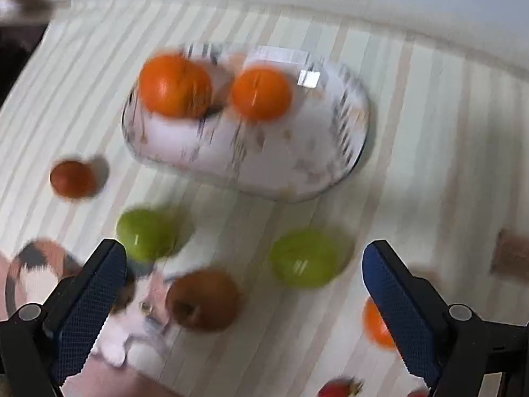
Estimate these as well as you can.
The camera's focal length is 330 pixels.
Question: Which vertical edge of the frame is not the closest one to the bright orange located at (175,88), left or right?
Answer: Right.

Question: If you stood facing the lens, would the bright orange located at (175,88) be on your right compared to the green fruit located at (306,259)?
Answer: Yes.

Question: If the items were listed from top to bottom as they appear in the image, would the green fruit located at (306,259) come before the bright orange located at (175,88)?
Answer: No.

